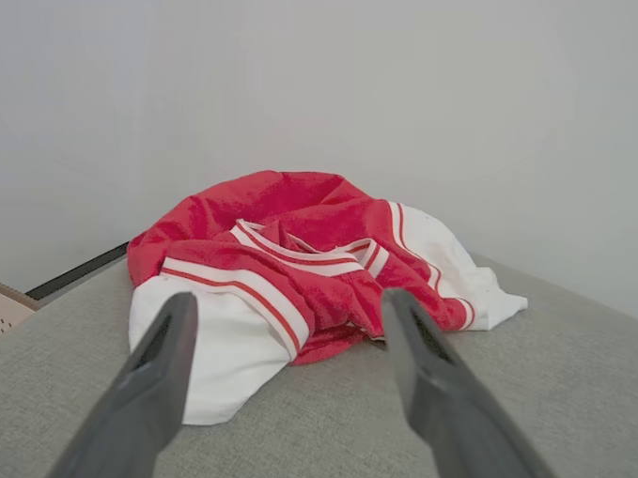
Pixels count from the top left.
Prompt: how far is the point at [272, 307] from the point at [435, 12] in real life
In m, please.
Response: 0.484 m

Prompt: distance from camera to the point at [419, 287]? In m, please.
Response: 0.341 m

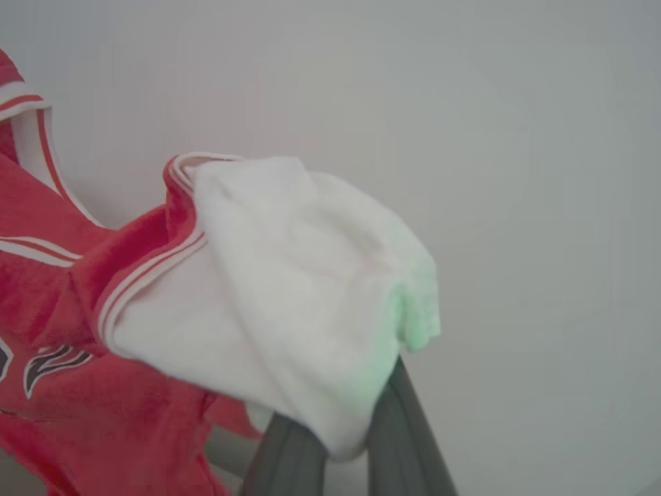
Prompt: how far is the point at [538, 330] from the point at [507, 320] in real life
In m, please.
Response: 0.028 m

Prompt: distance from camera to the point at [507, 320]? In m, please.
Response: 0.284 m

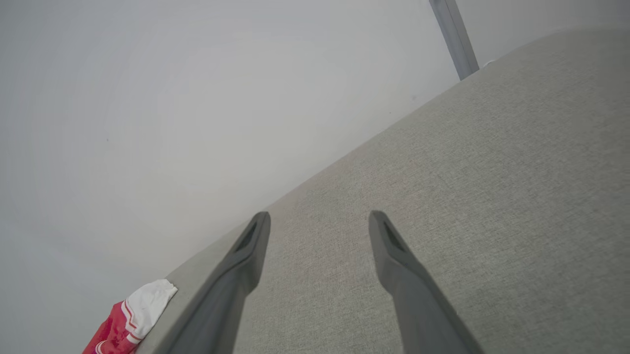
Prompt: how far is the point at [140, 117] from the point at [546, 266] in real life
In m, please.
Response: 0.730 m

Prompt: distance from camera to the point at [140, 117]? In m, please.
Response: 0.573 m

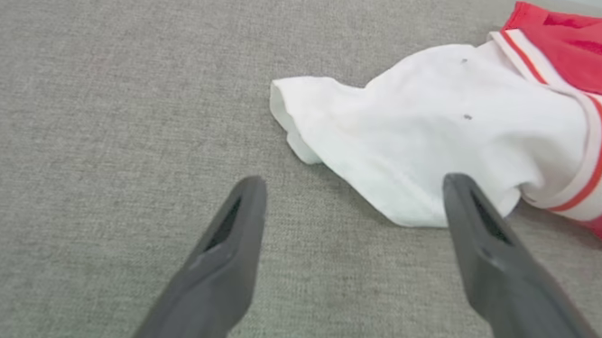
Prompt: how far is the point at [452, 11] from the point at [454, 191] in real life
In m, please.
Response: 0.226 m

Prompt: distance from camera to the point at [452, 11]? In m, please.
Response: 0.279 m

